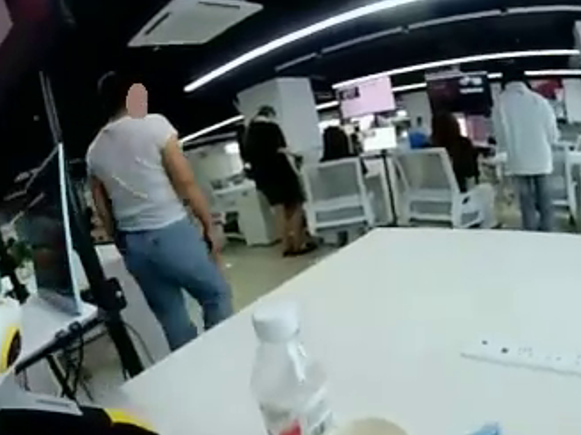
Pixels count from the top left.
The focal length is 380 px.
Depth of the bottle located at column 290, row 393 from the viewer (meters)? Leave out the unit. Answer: 0.25
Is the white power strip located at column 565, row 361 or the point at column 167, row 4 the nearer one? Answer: white power strip located at column 565, row 361
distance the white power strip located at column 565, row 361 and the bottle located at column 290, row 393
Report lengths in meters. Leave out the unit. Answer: 0.37
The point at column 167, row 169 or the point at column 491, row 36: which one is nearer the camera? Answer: point at column 167, row 169
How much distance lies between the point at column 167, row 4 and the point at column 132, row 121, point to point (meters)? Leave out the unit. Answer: 1.79
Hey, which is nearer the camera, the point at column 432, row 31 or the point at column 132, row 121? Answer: point at column 132, row 121
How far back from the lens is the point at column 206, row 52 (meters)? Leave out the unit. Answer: 4.32
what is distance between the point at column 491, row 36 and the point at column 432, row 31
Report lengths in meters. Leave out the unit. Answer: 0.94
